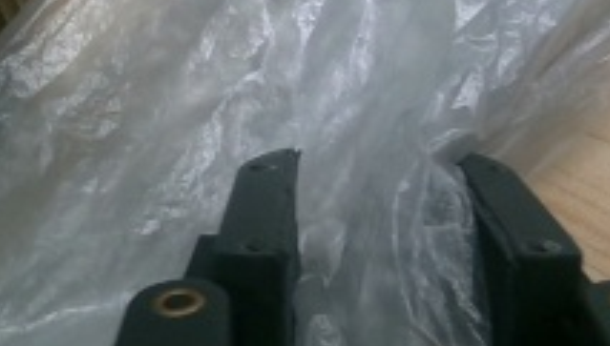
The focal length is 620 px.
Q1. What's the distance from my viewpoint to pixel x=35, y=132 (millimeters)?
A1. 106 millimeters

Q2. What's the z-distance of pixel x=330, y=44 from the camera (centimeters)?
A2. 12.2 centimeters

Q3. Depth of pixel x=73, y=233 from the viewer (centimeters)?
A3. 9.7 centimeters

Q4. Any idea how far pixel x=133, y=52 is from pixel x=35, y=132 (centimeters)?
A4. 2.8 centimeters

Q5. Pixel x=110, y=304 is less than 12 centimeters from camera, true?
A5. Yes

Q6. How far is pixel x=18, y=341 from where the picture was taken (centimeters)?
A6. 8.8 centimeters

